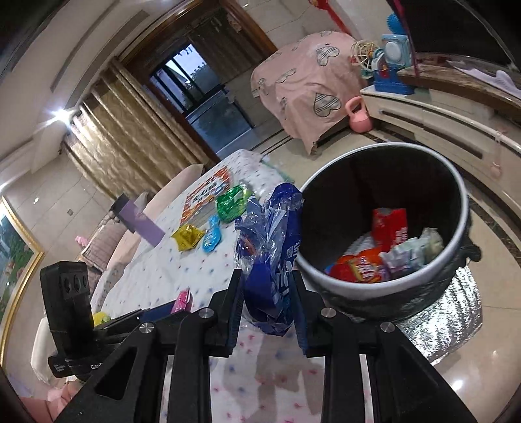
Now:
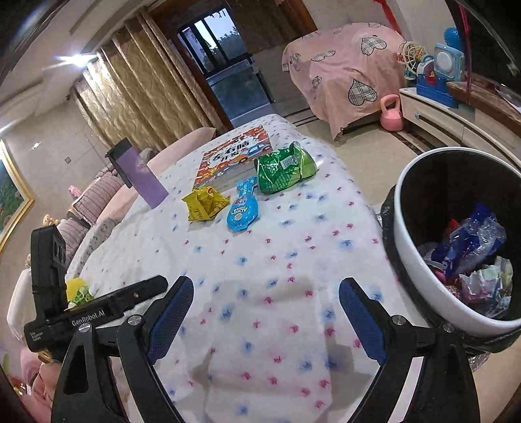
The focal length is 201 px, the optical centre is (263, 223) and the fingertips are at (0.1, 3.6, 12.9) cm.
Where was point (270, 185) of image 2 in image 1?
[226, 217]
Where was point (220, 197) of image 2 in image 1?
[197, 230]
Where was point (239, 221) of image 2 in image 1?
[210, 245]
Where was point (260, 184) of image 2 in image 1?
[219, 217]
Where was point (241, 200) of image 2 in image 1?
[209, 230]
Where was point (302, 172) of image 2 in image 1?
[245, 203]
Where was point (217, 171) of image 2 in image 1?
[195, 211]
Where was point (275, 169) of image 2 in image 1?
[229, 204]
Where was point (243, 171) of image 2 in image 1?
[212, 208]
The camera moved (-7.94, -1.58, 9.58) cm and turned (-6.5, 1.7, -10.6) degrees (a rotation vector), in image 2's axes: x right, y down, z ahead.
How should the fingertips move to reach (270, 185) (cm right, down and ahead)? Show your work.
Match in image 1: (226, 217)
Lens distortion: small
Corrected for the turn = (226, 217) rotated by (6.5, -1.7, 10.6) degrees = (223, 187)
Disparity in x = 223 − 270 = -47 px
Pixels from centre = 223 − 263 = -40 px
Depth = (focal length × move right − pixels from centre × move ahead) / disparity = (201 × (-7.94) − (-40) × 9.58) / (-47) = (-1595.94 − (-383.2)) / (-47) = -1212.74 / (-47) = 25.8 cm
Right of the camera = (x − centre x) × depth / focal length = (270 − 263) × 25.8 / 201 = 0.9 cm
Down from the camera = (y − centre y) × depth / focal length = (185 − 223) × 25.8 / 201 = -4.9 cm
From the fingertips = (right, down, depth) − fingertips = (0.9, -4.9, 25.8) − (0.1, 3.6, 12.9) = (0.8, -8.5, 12.9) cm
Between the fingers? no
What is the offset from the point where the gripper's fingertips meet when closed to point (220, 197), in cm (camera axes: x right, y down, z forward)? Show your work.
Match in image 1: (197, 230)
Lens distortion: too large to triangulate
Depth by eye ≈ 29.9 cm
Right of the camera ≈ -6.7 cm
Down from the camera ≈ -4.0 cm
From the fingertips = (right, down, depth) − fingertips = (-6.7, -4.0, 29.9) − (0.1, 3.6, 12.9) = (-6.8, -7.6, 17.0) cm
Between the fingers? no
